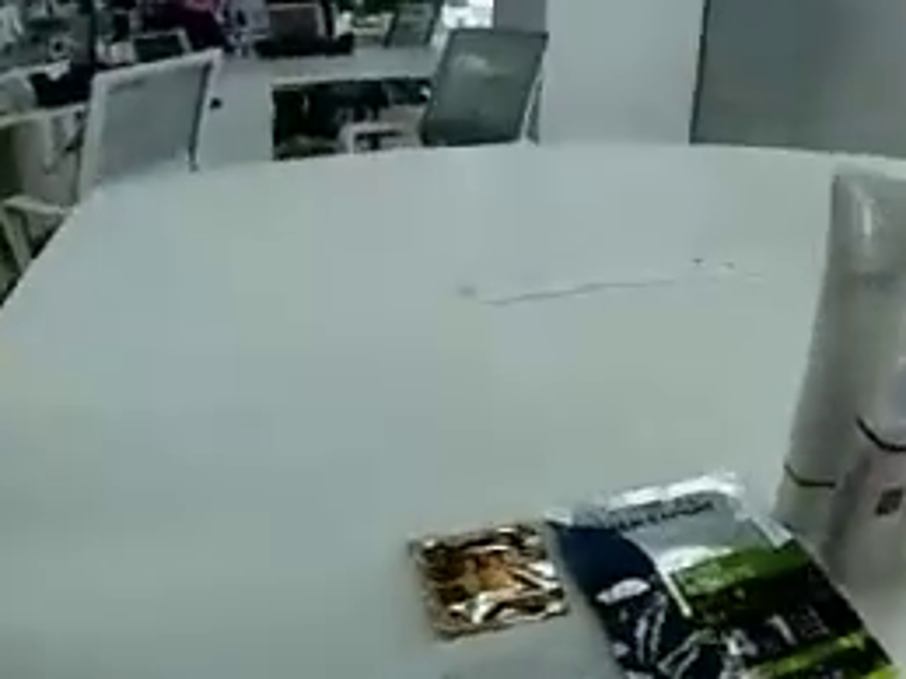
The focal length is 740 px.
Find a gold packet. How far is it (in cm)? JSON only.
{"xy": [484, 579], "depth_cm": 33.3}
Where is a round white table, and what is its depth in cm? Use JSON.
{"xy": [236, 470], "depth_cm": 39.0}
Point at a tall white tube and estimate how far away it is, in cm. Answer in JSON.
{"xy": [855, 330], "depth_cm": 31.3}
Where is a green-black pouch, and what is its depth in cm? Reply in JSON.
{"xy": [732, 617], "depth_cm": 31.5}
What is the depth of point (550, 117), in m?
2.847
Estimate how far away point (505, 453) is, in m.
0.422
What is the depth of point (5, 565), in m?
0.299
